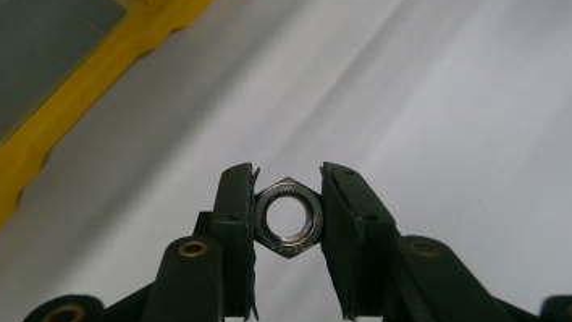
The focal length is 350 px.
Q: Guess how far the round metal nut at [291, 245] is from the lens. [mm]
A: 97
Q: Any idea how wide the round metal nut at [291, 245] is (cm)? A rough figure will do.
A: 2
